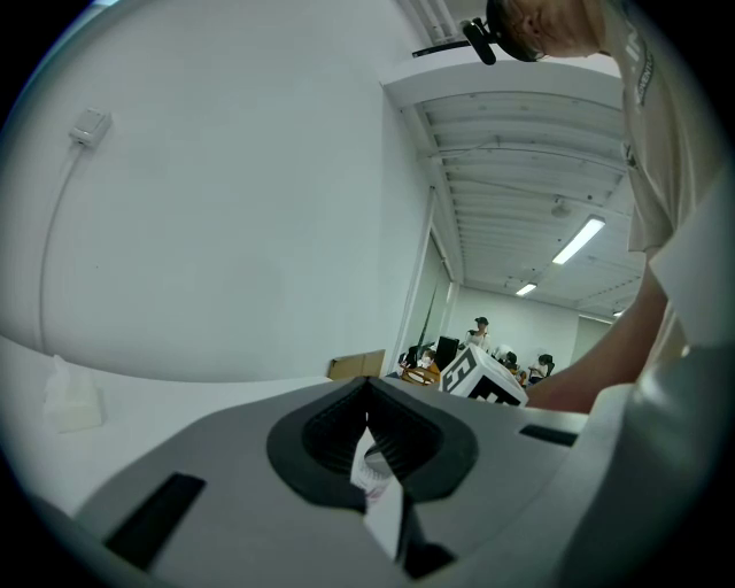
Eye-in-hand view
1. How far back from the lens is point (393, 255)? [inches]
Around 47.1 inches.
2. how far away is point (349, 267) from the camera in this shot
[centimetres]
I'd say 83.8 centimetres.
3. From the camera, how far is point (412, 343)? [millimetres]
2787 millimetres, roughly.
